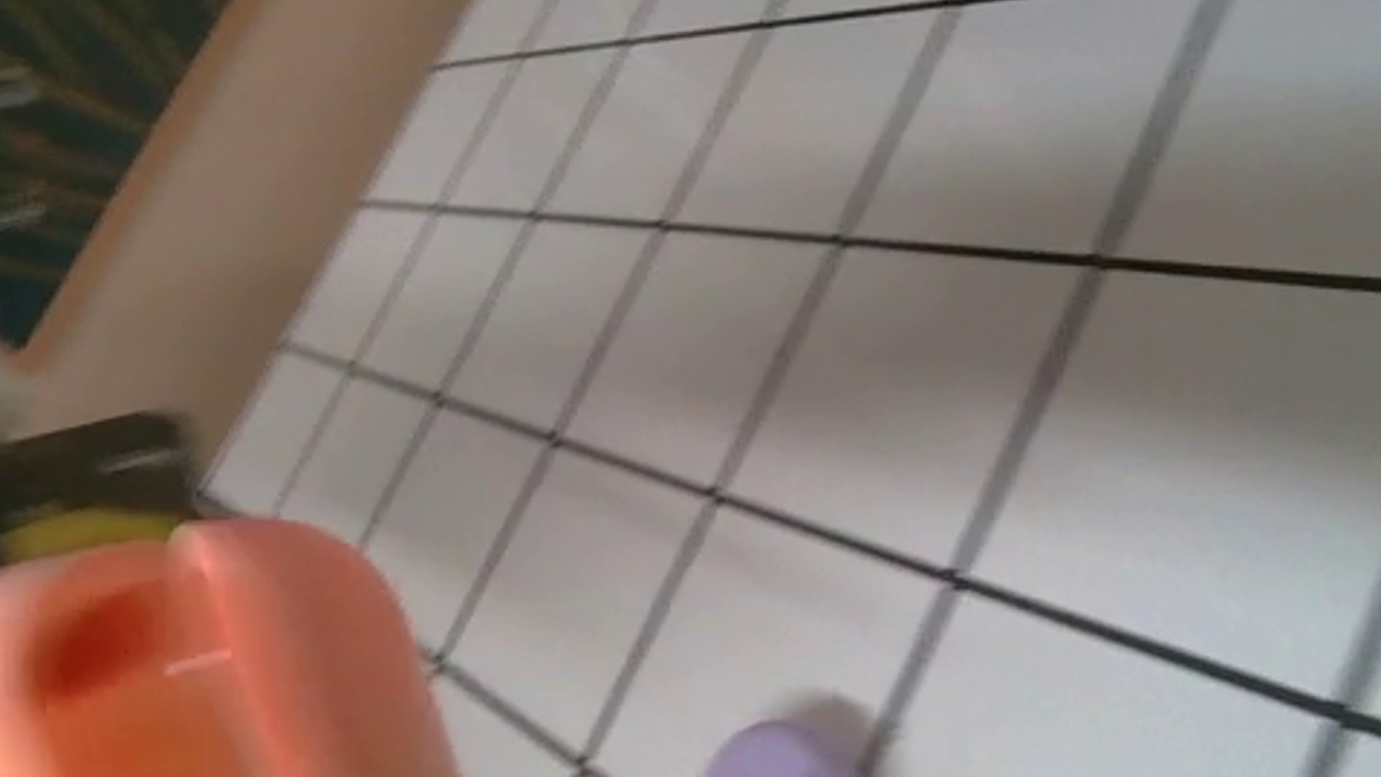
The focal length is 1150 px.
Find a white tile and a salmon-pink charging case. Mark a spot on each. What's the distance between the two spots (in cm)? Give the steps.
White tile: at (1214, 486), depth ≈ 27.4 cm
Salmon-pink charging case: at (131, 697), depth ≈ 10.4 cm
Difference in the image plane ≈ 18.5 cm
Depth difference = 27.4 − 10.4 = 17.0 cm
Straight-line distance = √(difference in the image plane² + depth difference²) = √(18.5² + 17.0²) = 25.1 cm
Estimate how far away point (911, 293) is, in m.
0.367
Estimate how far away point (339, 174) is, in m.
0.751
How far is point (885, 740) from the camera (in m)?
0.306
